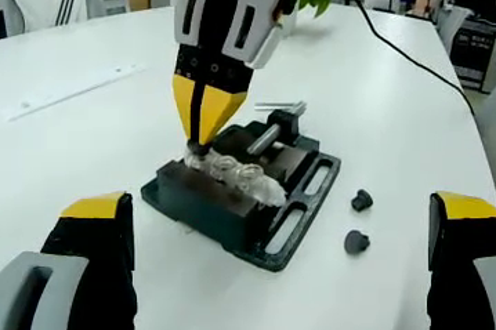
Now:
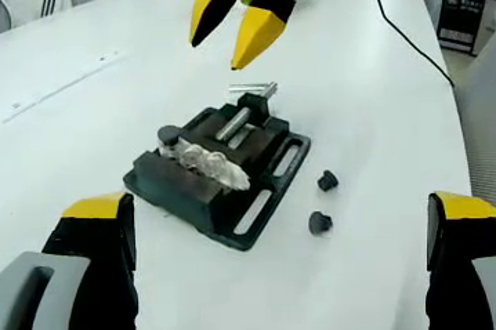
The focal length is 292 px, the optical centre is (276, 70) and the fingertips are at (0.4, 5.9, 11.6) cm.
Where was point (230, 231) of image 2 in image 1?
[261, 250]
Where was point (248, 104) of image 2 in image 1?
[278, 120]
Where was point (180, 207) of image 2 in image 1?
[206, 223]
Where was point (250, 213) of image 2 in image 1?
[282, 232]
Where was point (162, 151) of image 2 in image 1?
[189, 161]
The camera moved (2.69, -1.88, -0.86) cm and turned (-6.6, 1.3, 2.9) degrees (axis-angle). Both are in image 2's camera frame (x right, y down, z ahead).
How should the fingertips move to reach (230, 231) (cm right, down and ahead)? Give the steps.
Match in image 1: (261, 250)
Lens distortion: too large to triangulate
Depth ≈ 20.2 cm
Right of the camera ≈ -3.7 cm
Down from the camera ≈ 12.6 cm
Offset = (right, down, depth) − fingertips = (-3.7, 12.6, 20.2) − (0.4, 5.9, 11.6) = (-4.1, 6.7, 8.6) cm
Between the fingers? no
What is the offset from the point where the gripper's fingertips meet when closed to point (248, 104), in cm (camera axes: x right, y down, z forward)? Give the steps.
Match in image 1: (278, 120)
Lens distortion: small
Corrected for the turn = (278, 120) rotated by (6.6, -1.3, -2.9) degrees = (273, 86)
Parallax in x = 273 − 248 = 25 px
Pixels from centre = 273 − 276 = -3 px
Depth = (focal length × move right − pixels from centre × move ahead) / parallax = (292 × 2.69 − (-3) × (-0.86)) / 25 = (785.48 − 2.58) / 25 = 782.9 / 25 = 31.3 cm
Right of the camera = (x − centre x) × depth / focal length = (248 − 276) × 31.3 / 292 = -3.0 cm
Down from the camera = (y − centre y) × depth / focal length = (104 − 70) × 31.3 / 292 = 3.6 cm
Offset = (right, down, depth) − fingertips = (-3.0, 3.6, 31.3) − (0.4, 5.9, 11.6) = (-3.4, -2.3, 19.7) cm
Between the fingers? no
